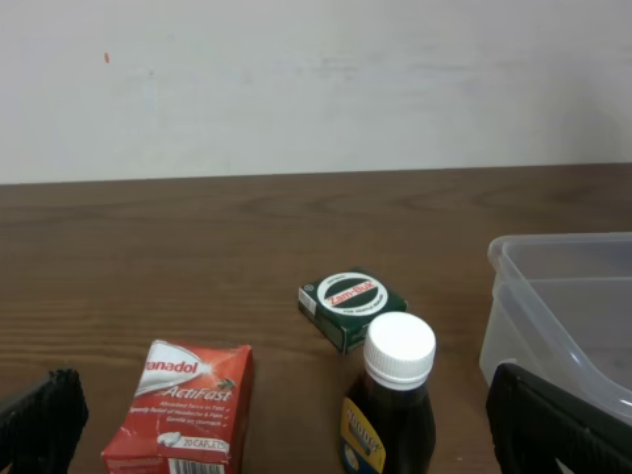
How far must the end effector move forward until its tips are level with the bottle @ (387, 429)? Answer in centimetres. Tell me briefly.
It's 6.8 centimetres.
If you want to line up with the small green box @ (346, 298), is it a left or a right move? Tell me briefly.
Right, judging by the image.
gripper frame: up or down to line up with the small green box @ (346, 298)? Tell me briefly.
The gripper should go down.
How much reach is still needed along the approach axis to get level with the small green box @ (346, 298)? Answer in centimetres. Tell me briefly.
21.7 centimetres.
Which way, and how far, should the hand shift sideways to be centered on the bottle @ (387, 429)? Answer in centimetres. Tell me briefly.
5.3 centimetres right, roughly.
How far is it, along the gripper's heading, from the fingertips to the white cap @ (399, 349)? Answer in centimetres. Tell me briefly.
It's 7.1 centimetres.
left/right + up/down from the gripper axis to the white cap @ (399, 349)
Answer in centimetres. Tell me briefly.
Go 5.3 centimetres right and 5.0 centimetres down.
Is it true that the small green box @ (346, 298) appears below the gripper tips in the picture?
No.
